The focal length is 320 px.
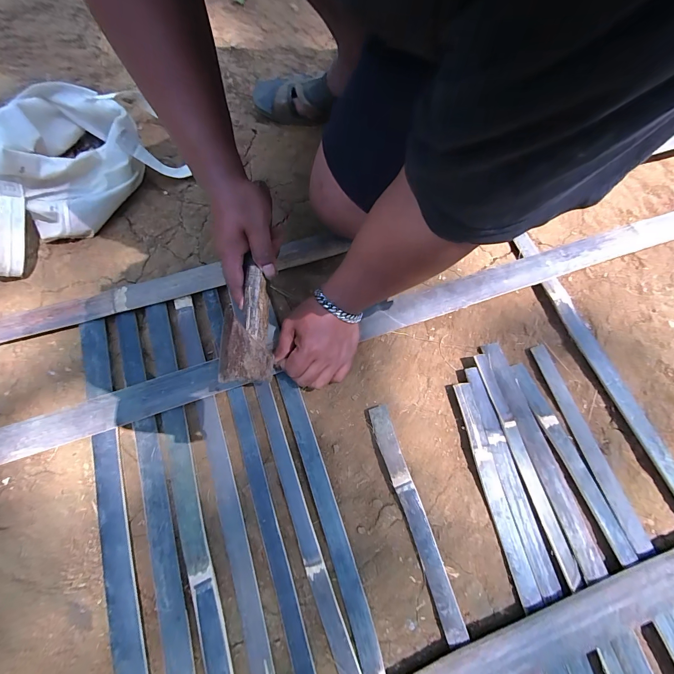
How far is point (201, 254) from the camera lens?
20.61 inches

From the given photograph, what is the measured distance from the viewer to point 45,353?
0.460 metres

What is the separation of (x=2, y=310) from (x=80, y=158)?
0.260 metres

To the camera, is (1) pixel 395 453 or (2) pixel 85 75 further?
(2) pixel 85 75

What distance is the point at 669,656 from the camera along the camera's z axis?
1.161 feet

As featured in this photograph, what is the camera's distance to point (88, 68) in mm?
662

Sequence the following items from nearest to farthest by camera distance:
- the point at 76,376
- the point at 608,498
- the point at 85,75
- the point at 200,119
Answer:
1. the point at 200,119
2. the point at 608,498
3. the point at 76,376
4. the point at 85,75

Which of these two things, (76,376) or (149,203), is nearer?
(76,376)

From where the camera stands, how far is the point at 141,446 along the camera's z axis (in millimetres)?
408

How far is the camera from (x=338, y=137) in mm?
382

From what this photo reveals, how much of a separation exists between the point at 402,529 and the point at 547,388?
28.6cm

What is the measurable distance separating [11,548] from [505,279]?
728 millimetres

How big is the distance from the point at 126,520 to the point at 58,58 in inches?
34.79

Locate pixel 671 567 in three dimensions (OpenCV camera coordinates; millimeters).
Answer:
(374, 259, 362)

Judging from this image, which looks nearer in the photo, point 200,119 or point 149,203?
point 200,119

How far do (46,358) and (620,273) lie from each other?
898mm

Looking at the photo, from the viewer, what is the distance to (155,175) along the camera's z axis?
56.4 cm

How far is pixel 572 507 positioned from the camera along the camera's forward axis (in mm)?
404

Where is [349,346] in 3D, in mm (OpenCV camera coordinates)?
(17, 12, 428)

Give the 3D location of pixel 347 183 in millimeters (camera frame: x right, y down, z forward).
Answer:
(12, -183, 384)

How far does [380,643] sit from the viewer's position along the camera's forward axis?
36.0 centimetres

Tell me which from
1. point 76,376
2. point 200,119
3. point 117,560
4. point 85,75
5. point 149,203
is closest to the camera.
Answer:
point 200,119

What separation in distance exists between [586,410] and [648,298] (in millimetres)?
225
